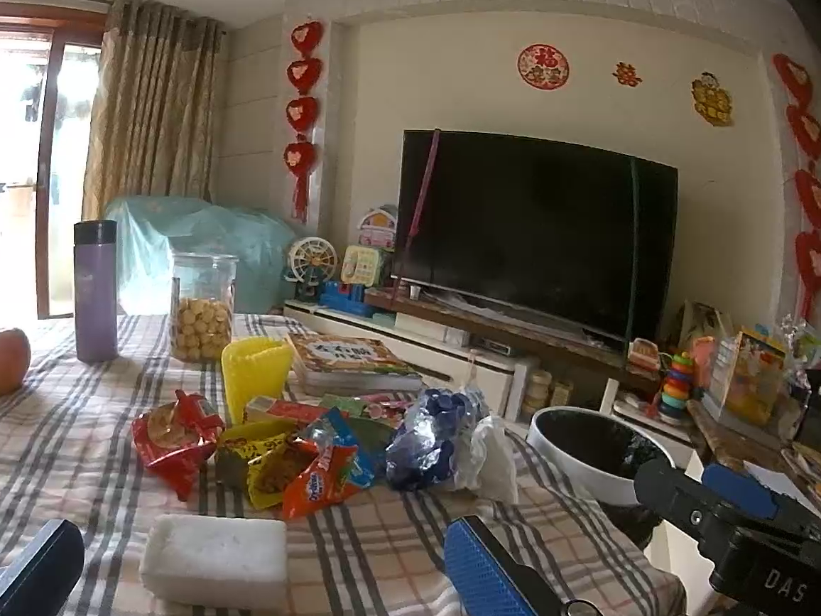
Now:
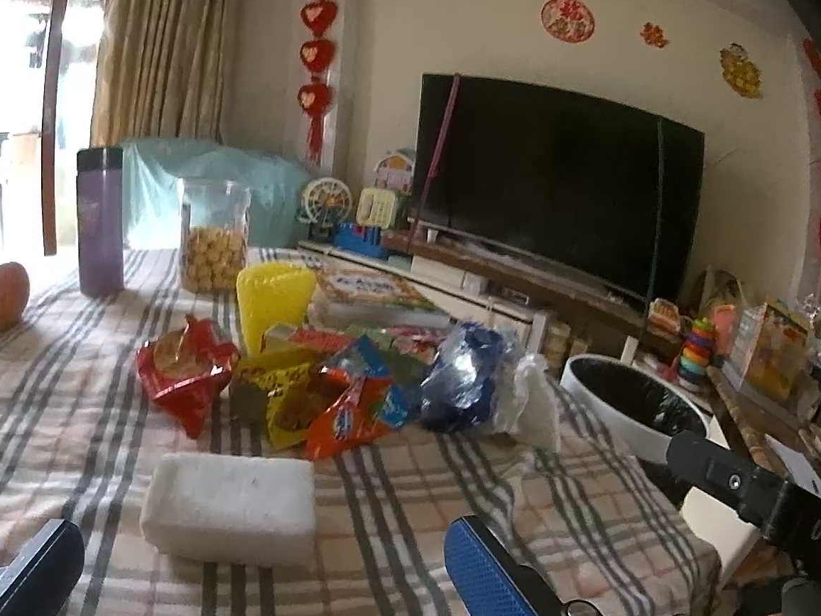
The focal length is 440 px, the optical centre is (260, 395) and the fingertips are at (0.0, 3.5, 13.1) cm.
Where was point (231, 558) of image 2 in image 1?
[216, 602]
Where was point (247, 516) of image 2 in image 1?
[229, 567]
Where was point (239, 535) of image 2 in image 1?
[223, 583]
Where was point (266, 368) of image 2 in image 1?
[247, 438]
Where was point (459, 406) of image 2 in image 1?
[420, 468]
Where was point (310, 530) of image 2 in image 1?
[283, 579]
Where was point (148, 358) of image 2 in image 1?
[142, 429]
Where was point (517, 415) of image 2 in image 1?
[475, 472]
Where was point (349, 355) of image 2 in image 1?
[320, 426]
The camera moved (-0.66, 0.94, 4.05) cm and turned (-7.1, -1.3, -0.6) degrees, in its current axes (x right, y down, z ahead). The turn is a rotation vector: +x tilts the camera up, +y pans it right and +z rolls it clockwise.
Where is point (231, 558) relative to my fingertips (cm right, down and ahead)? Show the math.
In image 1: (216, 602)
Lens distortion: too large to triangulate
Depth by eye ≈ 19.3 cm
Right of the camera ≈ -1.3 cm
Down from the camera ≈ 7.5 cm
Offset = (right, down, depth) - fingertips = (-1.3, 7.5, 19.3) - (0.0, 3.5, 13.1) = (-1.3, 4.0, 6.2) cm
Between the fingers? no
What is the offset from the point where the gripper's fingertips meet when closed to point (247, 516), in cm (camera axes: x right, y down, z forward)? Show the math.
In image 1: (229, 567)
Lens distortion: too large to triangulate
Depth by eye ≈ 18.9 cm
Right of the camera = (x - centre x) · depth / focal length = (247 - 260) · 18.9 / 440 = -0.6 cm
Down from the camera = (y - centre y) · depth / focal length = (516 - 395) · 18.9 / 440 = 5.2 cm
Offset = (right, down, depth) - fingertips = (-0.6, 5.2, 18.9) - (0.0, 3.5, 13.1) = (-0.6, 1.7, 5.8) cm
Between the fingers? no
